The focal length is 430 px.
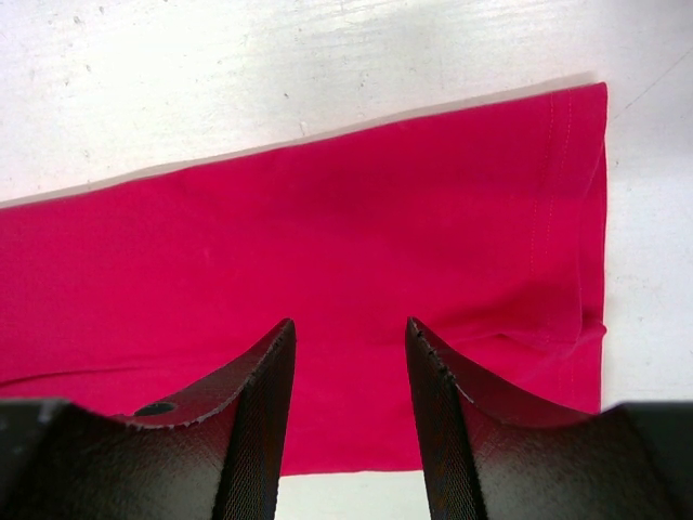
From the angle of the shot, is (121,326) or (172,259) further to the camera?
(121,326)

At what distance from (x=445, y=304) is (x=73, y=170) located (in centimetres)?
21.1

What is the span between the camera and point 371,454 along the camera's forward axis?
11.68 inches

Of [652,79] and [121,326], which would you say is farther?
[121,326]

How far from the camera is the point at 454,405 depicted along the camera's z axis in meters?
0.080

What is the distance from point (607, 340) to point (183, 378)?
26.0cm

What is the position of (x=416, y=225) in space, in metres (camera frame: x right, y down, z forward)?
(0.031, -0.021, 0.216)

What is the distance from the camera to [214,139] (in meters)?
0.207

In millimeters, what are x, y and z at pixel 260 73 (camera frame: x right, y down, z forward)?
(-43, -87, 191)

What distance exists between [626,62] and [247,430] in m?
0.200

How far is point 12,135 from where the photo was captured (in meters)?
0.216

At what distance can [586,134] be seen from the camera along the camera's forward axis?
183 mm

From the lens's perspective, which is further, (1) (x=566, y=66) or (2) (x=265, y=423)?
(1) (x=566, y=66)

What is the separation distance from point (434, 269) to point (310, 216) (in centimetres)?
7.1

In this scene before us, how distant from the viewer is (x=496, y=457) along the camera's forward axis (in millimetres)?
57

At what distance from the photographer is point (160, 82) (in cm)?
19.7

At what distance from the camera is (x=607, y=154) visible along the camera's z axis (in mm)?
192

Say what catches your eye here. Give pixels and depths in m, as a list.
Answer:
- flat red t-shirt (324, 239): 0.225 m
